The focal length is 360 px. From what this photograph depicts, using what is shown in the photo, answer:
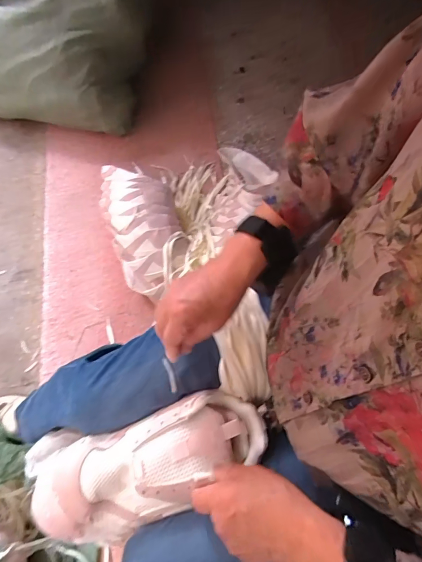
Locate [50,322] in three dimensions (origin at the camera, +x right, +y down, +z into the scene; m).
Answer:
(-0.384, 0.098, 0.897)

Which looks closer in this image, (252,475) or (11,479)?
(252,475)

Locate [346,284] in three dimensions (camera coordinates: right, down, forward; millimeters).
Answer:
(109, 2, 289)

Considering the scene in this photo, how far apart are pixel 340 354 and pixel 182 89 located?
1213 mm

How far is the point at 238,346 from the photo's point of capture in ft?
1.427

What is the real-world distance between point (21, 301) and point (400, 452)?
897 mm

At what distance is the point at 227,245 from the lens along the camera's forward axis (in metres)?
0.375

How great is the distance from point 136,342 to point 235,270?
18.4cm

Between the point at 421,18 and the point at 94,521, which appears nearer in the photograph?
the point at 421,18

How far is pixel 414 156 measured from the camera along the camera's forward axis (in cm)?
23.0

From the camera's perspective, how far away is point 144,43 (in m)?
1.078

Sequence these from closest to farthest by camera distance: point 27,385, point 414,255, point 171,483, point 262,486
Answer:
point 414,255 → point 262,486 → point 171,483 → point 27,385

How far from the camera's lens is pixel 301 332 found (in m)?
0.351

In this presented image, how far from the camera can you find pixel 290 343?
0.359m

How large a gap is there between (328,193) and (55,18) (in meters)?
0.898

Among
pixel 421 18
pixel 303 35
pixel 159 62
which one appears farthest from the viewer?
pixel 303 35

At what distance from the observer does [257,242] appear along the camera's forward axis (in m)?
0.354

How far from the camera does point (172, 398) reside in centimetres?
44.1

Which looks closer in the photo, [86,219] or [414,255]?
[414,255]

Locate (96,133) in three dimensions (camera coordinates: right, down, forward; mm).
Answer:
(-341, -444, 1080)

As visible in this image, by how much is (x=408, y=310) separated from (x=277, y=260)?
16.0 cm

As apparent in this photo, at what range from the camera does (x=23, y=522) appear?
2.350ft

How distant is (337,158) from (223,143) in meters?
0.869
